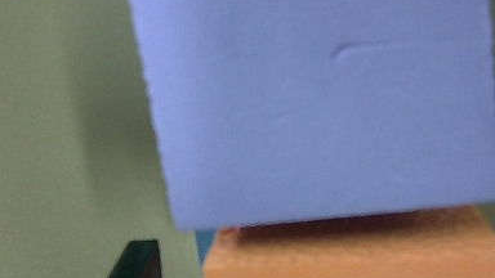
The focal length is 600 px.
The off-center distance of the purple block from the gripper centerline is 0.8 cm to the left.
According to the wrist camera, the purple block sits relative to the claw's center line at 6.2 cm up.
